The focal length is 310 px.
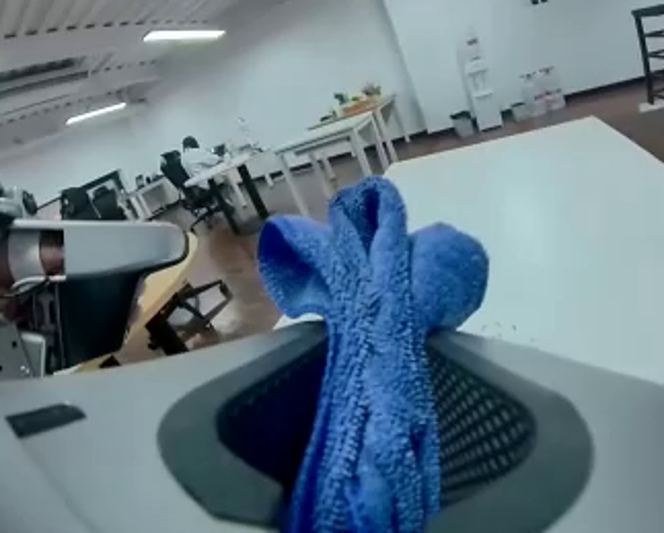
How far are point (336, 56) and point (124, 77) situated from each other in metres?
3.66

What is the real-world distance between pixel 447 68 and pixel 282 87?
241.9 cm

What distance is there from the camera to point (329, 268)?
4.09 inches

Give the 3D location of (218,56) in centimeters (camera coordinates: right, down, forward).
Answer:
(-193.9, -317.1, 407.1)

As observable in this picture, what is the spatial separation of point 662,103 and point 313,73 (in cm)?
415.1

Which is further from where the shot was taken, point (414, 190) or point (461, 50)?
point (461, 50)

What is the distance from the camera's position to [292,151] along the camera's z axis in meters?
2.48

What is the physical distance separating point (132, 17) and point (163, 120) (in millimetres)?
2460

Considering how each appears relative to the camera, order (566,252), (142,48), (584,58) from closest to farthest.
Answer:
(566,252), (584,58), (142,48)

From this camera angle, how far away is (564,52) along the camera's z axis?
94.82 inches

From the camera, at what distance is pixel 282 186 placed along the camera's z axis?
4.58 m

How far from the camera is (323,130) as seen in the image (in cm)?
247.4

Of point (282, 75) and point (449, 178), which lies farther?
point (282, 75)

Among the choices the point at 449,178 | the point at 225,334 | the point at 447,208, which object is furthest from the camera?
the point at 225,334

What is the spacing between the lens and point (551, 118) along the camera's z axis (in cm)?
258.8

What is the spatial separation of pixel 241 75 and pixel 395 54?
245.5 centimetres

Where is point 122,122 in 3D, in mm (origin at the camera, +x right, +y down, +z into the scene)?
(-4209, -2476, 5107)

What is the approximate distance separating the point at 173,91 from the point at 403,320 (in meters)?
6.20

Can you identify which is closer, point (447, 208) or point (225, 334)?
point (447, 208)

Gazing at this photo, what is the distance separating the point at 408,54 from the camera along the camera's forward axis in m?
3.14

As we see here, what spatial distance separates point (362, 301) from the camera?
9.7cm

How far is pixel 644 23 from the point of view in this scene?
166.3cm

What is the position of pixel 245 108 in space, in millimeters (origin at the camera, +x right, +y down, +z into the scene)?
(-1450, -2415, 4430)
